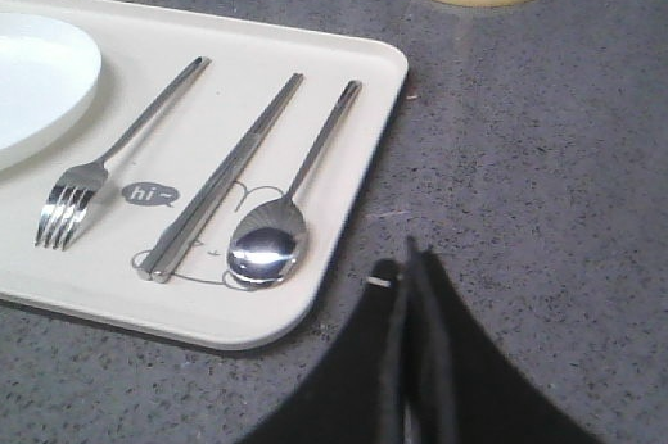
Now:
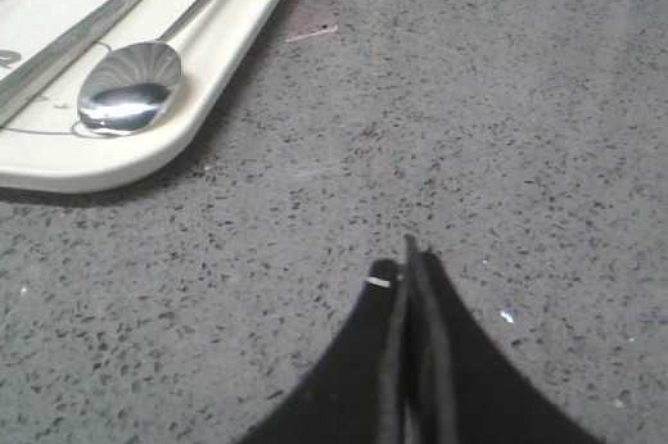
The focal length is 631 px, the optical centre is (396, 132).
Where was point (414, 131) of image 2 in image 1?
[483, 299]
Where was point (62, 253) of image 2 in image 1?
[223, 402]
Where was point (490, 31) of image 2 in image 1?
[555, 183]
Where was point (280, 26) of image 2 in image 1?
[378, 167]
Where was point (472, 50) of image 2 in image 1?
[537, 206]
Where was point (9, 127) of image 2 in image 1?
[177, 273]
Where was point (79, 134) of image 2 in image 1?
[228, 284]
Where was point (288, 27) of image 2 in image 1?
[384, 169]
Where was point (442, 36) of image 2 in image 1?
[513, 188]
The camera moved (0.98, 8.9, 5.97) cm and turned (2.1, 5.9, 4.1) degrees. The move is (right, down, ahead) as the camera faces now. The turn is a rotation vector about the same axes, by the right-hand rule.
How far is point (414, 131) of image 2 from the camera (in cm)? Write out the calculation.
Same point in image 1: (483, 299)
Lens distortion: small
Without the rotation = (483, 299) rotated by (-2.1, -5.9, -4.1) degrees = (431, 318)
Disparity in y = 318 - 131 = 187 px
Pixels from centre = 318 - 132 = 186 px
Depth = (focal length * move down - pixels from centre * move ahead) / disparity = (631 * 8.9 - 186 * 5.97) / 187 = (5615.9 - 1110.42) / 187 = 4505.48 / 187 = 24.1 cm
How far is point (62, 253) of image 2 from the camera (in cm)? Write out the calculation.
Same point in image 1: (223, 402)
Lens distortion: small
Without the rotation = (223, 402) rotated by (-2.1, -5.9, -4.1) degrees = (169, 454)
Disparity in y = 454 - 253 = 201 px
Pixels from centre = 454 - 132 = 322 px
Depth = (focal length * move down - pixels from centre * move ahead) / disparity = (631 * 8.9 - 322 * 5.97) / 201 = (5615.9 - 1922.34) / 201 = 3693.56 / 201 = 18.4 cm
